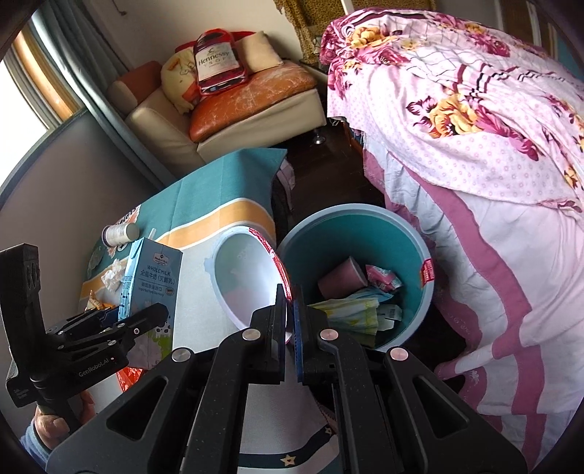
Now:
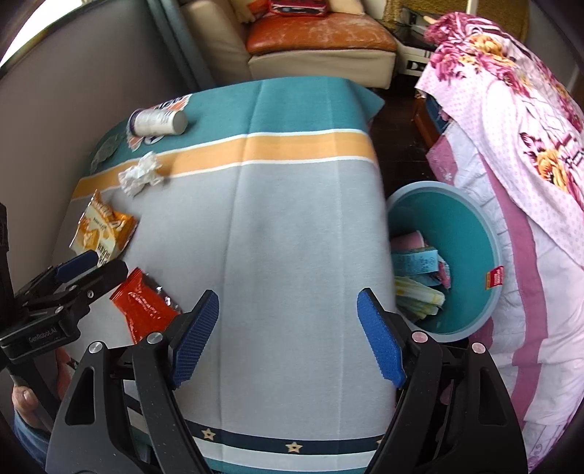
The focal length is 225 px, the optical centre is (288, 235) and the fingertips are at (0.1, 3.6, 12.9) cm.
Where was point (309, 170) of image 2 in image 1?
[203, 248]
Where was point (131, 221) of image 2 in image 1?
[116, 307]
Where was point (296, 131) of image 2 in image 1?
[197, 217]
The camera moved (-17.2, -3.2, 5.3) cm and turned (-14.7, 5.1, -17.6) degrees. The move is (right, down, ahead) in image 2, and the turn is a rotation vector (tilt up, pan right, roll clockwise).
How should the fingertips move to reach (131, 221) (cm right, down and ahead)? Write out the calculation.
In image 1: (116, 307)
Lens distortion: too large to triangulate
Estimated depth: about 25.1 cm
Right of the camera: about -21.5 cm
Down from the camera: about -1.8 cm
Offset = (right, down, depth) - fingertips = (-21.5, -1.8, 25.1) - (0.1, 3.6, 12.9) = (-21.6, -5.4, 12.2) cm
If I closed now, would that point be between the fingertips? no
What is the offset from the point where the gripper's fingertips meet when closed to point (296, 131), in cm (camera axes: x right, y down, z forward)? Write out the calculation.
In image 1: (197, 217)
Lens distortion: too large to triangulate
Estimated depth: about 28.0 cm
Right of the camera: about 1.1 cm
Down from the camera: about -14.0 cm
Offset = (right, down, depth) - fingertips = (1.1, -14.0, 28.0) - (0.1, 3.6, 12.9) = (1.0, -17.6, 15.1) cm
If I closed now, would that point be between the fingertips? no
